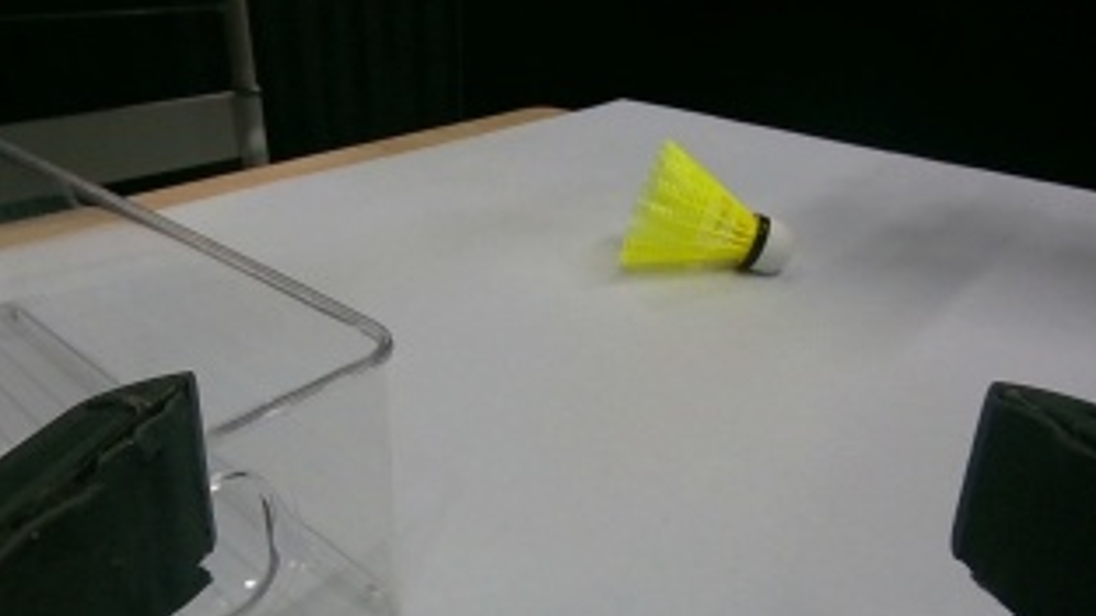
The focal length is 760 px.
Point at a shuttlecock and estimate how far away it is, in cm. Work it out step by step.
Location: (695, 229)
Edge pixels: (639, 200), (785, 259)
Span in the image = sqrt((785 - 639)^2 + (259 - 200)^2) = 157 px
Physical span: about 7.9 cm
Depth = focal length * physical span / span in the image = 760 * 7.9 / 157 = 38.2 cm
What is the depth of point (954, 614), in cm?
19.9
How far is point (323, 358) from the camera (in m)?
0.166
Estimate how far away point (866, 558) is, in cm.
21.5
